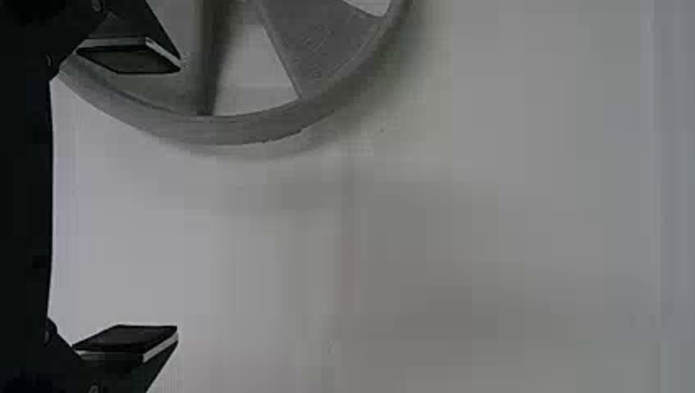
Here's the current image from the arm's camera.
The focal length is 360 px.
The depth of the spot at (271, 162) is 0.280 meters.
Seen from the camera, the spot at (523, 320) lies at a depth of 0.292 meters.
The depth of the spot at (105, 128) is 0.270 meters.
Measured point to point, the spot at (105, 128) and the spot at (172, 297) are 0.140 meters apart.
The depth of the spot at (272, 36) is 0.261 meters.
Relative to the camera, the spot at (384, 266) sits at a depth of 0.283 meters.
